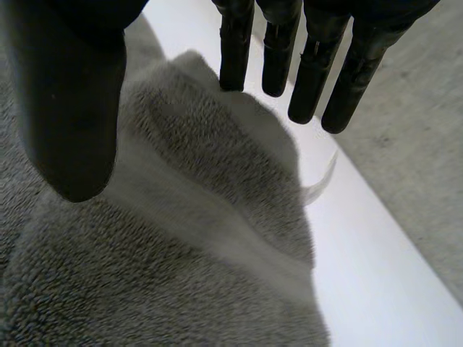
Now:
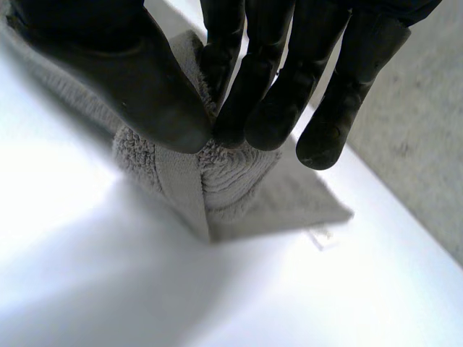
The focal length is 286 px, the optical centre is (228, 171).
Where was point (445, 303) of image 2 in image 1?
[405, 295]
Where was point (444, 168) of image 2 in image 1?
[419, 162]
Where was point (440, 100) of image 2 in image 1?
[424, 93]
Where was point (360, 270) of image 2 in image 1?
[330, 269]
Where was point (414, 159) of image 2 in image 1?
[392, 151]
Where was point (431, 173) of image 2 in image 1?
[406, 166]
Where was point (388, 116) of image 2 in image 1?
[371, 105]
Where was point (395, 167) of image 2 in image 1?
[373, 157]
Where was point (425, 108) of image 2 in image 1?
[409, 100]
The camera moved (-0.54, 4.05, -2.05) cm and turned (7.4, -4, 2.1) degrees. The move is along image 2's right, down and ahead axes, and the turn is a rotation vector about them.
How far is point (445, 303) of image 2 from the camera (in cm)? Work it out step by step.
Match in image 1: (405, 295)
Lens distortion: small
Without the rotation = (405, 295) rotated by (-7.4, 4, -2.1) degrees = (453, 342)
Disparity in y = 342 − 303 = 39 px
Pixels from centre = 342 − 171 = 171 px
Depth = (focal length × move down − pixels from centre × move ahead) / disparity = (286 × 4.05 − 171 × (-2.05)) / 39 = (1158.3 − (-350.55)) / 39 = 1508.85 / 39 = 38.7 cm
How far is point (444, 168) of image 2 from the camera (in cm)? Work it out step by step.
Match in image 1: (419, 162)
Lens distortion: small
Without the rotation = (419, 162) rotated by (-7.4, 4, -2.1) degrees = (450, 192)
Disparity in y = 192 − 168 = 24 px
Pixels from centre = 192 − 171 = 21 px
Depth = (focal length × move down − pixels from centre × move ahead) / disparity = (286 × 4.05 − 21 × (-2.05)) / 24 = (1158.3 − (-43.05)) / 24 = 1201.35 / 24 = 50.1 cm
